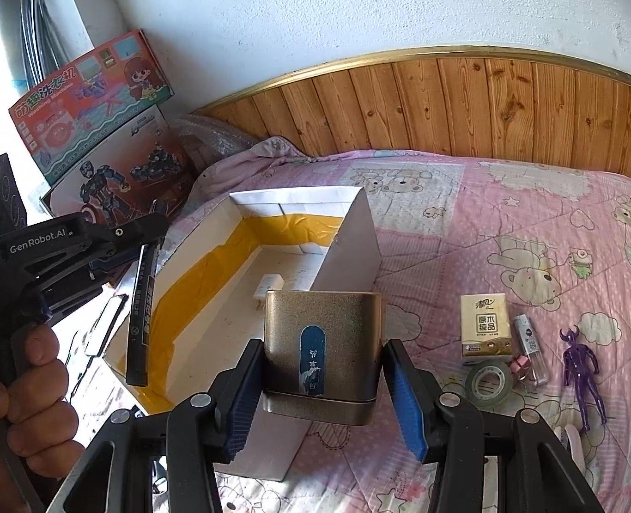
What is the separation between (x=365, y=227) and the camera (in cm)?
32.1

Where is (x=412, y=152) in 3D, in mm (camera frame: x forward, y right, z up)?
(566, 208, 229)

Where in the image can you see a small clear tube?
(530, 347)

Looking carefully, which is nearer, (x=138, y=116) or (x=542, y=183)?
(x=542, y=183)

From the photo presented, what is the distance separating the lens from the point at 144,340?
13.9cm

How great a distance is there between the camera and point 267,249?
48.5 cm

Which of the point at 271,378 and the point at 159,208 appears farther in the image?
the point at 159,208

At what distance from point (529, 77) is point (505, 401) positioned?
51.9 cm

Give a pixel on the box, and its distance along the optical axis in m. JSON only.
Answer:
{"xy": [353, 245], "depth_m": 0.293}

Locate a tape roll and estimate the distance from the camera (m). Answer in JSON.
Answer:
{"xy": [489, 381], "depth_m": 0.219}

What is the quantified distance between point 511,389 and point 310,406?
20.6 centimetres

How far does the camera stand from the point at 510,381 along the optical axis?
19.1 centimetres

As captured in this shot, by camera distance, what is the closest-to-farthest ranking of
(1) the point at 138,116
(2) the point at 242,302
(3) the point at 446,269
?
(3) the point at 446,269 < (2) the point at 242,302 < (1) the point at 138,116

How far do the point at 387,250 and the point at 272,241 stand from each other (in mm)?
184

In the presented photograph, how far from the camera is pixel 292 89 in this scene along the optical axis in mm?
583

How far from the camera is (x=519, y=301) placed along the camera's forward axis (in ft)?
0.867

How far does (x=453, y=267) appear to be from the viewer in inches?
13.07

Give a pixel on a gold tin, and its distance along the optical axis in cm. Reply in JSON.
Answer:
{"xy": [322, 328], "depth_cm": 10.1}

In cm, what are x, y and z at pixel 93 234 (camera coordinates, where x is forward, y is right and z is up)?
(12.2, -12.3, 1.4)

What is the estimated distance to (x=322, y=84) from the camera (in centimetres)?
54.4

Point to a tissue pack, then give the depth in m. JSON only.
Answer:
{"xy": [484, 326], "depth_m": 0.239}

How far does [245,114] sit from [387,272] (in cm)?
59.4
